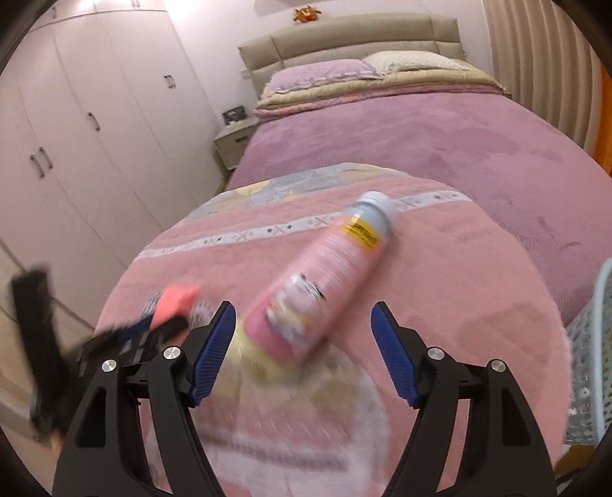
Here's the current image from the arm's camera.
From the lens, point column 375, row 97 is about 1.117 m away.
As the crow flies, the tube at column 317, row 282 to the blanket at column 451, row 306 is 0.105 m.
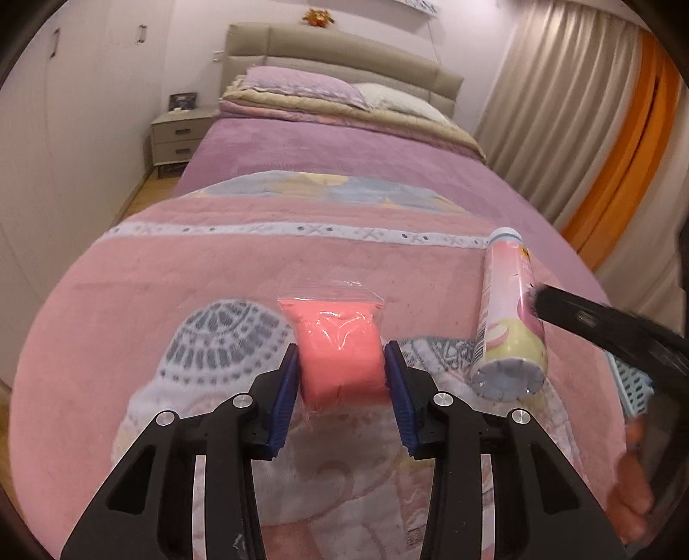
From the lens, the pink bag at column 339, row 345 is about 0.113 m away.
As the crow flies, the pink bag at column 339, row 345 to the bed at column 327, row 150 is 0.938 m.
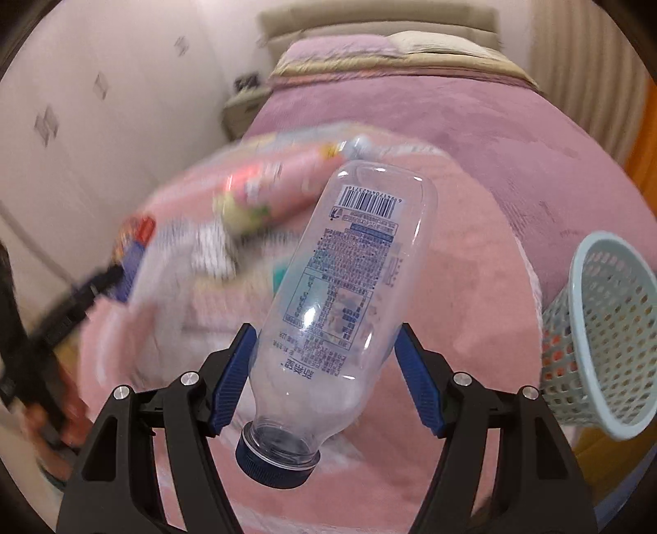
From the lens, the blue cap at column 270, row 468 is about 0.080 m away.
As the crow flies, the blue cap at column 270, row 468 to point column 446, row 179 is 0.293 m.
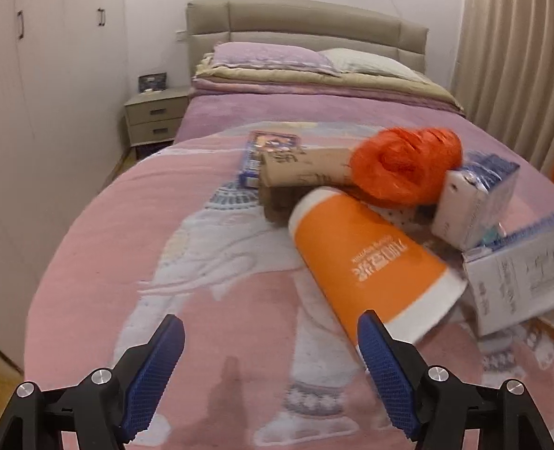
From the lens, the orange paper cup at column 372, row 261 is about 0.159 m away.
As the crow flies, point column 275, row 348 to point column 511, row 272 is 0.161 m.
